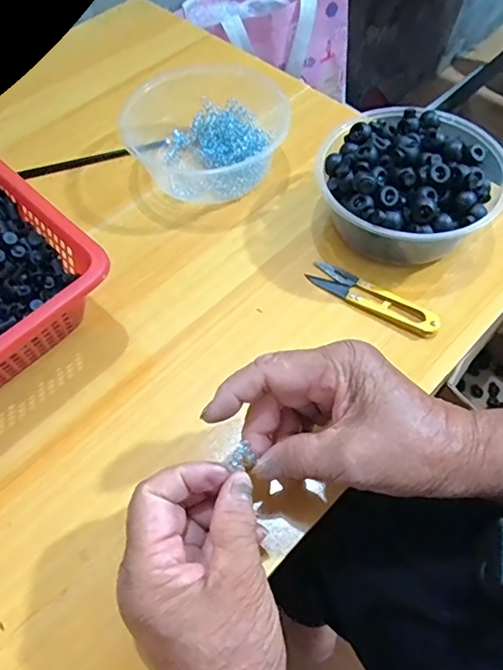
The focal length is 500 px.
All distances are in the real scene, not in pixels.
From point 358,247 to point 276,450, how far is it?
20.9 cm

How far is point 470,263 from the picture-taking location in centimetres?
40.3

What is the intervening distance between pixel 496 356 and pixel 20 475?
811 millimetres

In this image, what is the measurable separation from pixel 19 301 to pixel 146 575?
21.3cm

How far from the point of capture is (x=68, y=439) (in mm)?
342

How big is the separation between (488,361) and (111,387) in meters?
0.760

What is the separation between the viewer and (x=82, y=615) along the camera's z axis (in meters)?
0.280

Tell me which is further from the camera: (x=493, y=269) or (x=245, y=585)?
(x=493, y=269)

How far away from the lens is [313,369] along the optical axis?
0.256 m

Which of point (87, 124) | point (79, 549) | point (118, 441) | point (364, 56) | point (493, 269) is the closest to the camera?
point (79, 549)

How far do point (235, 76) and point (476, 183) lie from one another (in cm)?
23.8

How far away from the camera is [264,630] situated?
0.223m

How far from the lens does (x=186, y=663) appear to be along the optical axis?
0.213 m

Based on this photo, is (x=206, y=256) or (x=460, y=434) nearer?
(x=460, y=434)

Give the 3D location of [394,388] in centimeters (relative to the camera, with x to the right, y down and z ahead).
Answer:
(7.2, 2.7, 25.2)

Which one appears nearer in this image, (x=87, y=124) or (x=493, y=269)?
(x=493, y=269)

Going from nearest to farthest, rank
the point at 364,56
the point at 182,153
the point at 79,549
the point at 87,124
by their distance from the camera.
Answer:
the point at 79,549
the point at 182,153
the point at 87,124
the point at 364,56

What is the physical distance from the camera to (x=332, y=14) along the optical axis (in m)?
0.663

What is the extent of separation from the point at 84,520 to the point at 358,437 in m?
0.183

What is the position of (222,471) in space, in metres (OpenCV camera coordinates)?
(-0.016, 0.072, 0.264)

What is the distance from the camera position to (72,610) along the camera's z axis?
282 millimetres

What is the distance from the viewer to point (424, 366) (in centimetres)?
36.2

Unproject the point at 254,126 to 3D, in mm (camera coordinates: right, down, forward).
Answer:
(3, -193, 463)
